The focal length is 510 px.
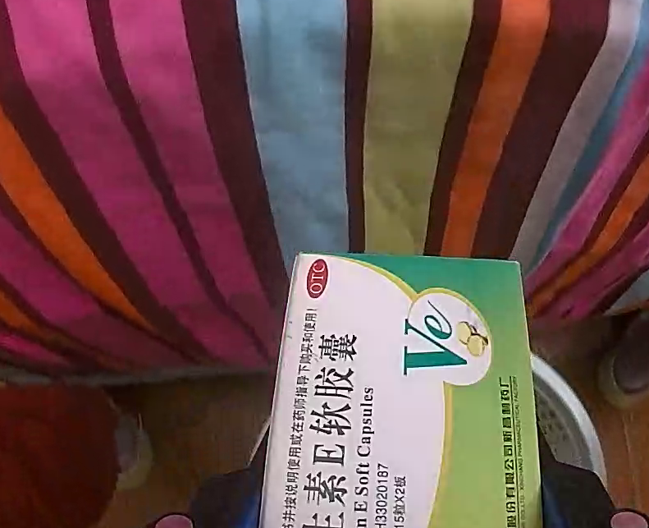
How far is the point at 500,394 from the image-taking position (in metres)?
0.090

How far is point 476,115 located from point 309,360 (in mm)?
114

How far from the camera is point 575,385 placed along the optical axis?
53.7cm

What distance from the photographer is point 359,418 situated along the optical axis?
0.091m

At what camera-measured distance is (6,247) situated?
0.601ft

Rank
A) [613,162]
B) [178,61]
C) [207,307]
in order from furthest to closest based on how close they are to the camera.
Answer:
[207,307], [613,162], [178,61]

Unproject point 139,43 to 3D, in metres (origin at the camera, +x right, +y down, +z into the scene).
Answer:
(-0.054, -0.062, 0.127)

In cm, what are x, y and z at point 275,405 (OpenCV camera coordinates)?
(-1.0, 2.7, 9.5)

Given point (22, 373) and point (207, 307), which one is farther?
point (22, 373)

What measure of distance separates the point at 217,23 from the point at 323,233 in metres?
0.109

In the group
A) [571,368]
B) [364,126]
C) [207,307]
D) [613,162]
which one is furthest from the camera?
[571,368]

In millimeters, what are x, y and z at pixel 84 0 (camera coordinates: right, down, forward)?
(-69, -73, 115)

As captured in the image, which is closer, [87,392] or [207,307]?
[207,307]

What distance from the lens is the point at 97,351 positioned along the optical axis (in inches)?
11.60

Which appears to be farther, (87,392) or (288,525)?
(87,392)

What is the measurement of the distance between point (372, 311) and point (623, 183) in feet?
0.565

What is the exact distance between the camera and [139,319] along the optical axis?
0.836 feet

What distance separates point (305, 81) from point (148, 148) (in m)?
0.056

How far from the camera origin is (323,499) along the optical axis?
0.082 meters

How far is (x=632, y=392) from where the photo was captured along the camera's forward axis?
1.645ft

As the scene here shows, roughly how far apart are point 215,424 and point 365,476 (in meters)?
0.471

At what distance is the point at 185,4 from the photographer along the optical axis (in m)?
0.121
